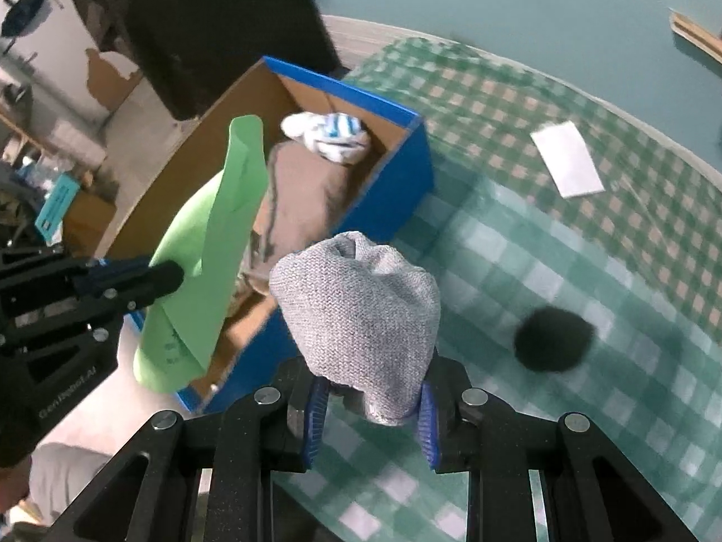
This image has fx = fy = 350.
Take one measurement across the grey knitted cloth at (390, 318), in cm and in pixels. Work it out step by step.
Actual size ≈ 4.3 cm
Endpoints: (304, 358), (440, 296)
Apparent size = √((440 - 304)² + (358 - 296)²) = 149 px
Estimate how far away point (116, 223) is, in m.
1.536
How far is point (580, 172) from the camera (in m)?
0.638
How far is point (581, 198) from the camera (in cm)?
62.6
